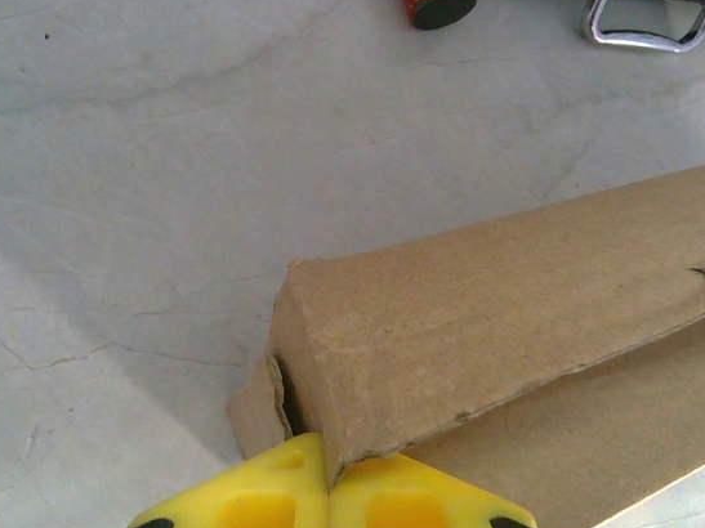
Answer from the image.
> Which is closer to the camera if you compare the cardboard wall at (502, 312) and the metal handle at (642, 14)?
cardboard wall
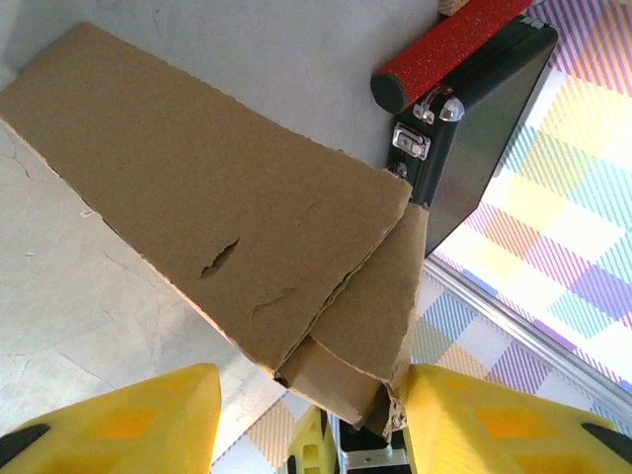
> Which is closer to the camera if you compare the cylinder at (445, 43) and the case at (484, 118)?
cylinder
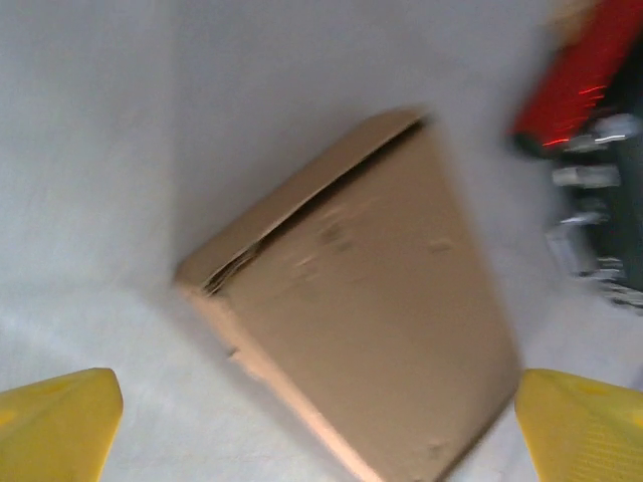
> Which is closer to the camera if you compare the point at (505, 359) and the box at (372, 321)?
box at (372, 321)
